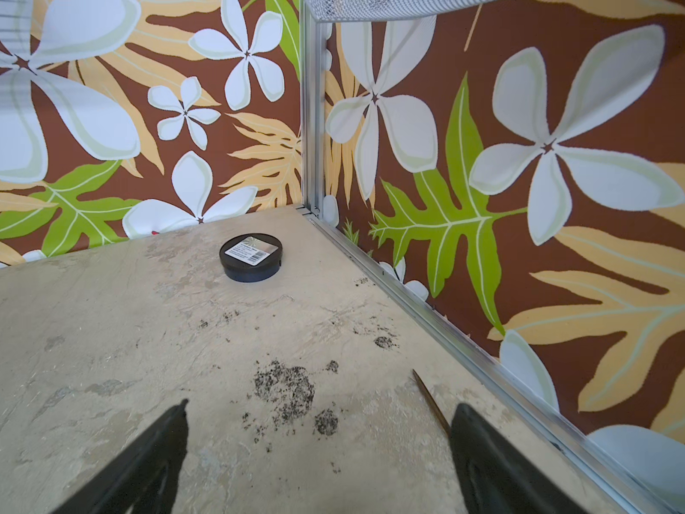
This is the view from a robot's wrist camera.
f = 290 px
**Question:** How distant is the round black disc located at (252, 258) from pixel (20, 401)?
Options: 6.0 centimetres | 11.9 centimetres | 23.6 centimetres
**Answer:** 23.6 centimetres

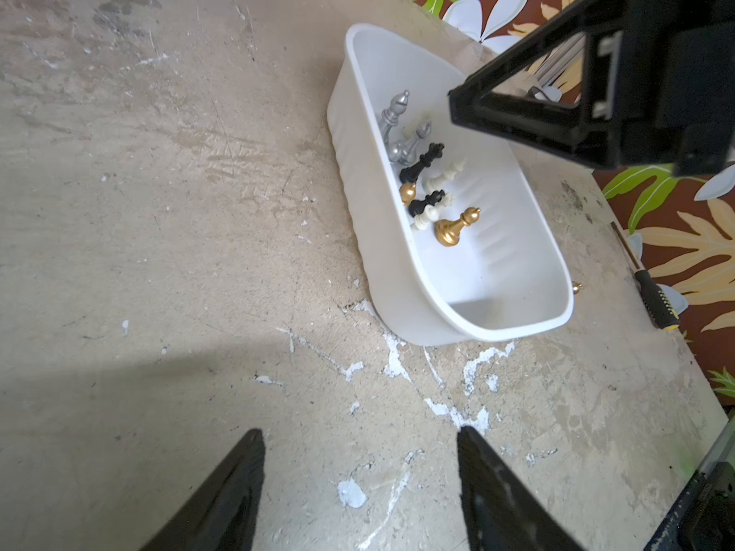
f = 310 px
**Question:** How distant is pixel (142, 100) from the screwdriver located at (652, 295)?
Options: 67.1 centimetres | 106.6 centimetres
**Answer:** 67.1 centimetres

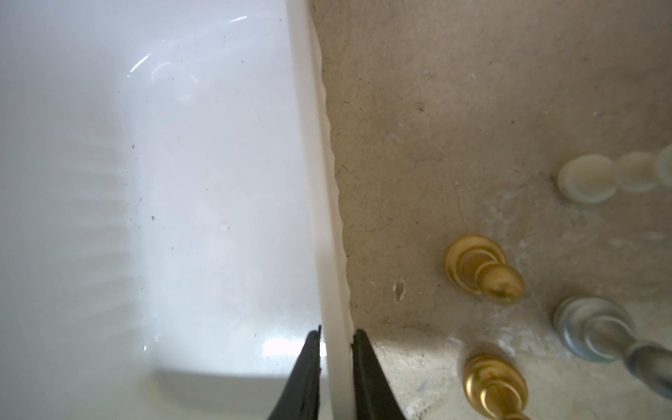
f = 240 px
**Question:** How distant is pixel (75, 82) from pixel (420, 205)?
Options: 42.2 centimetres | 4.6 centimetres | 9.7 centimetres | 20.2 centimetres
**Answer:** 20.2 centimetres

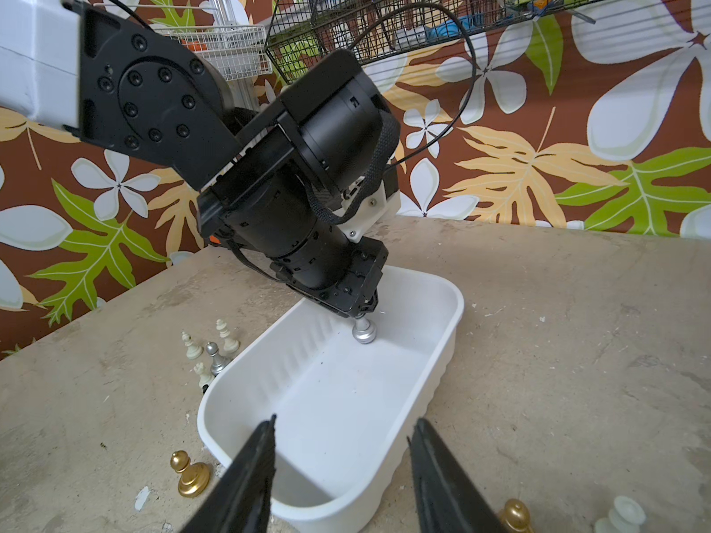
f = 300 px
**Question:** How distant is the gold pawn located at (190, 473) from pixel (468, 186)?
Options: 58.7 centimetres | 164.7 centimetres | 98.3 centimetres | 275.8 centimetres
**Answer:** 58.7 centimetres

